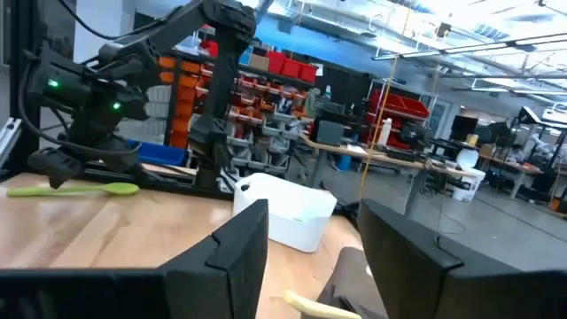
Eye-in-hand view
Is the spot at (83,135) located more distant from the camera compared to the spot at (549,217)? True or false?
false
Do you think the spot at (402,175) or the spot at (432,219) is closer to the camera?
the spot at (432,219)
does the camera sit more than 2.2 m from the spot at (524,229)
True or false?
true
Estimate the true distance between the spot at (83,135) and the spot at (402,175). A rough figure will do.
roughly 5.4 m
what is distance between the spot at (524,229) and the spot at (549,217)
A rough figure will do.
roughly 1.6 m
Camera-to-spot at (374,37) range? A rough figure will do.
roughly 4.9 m
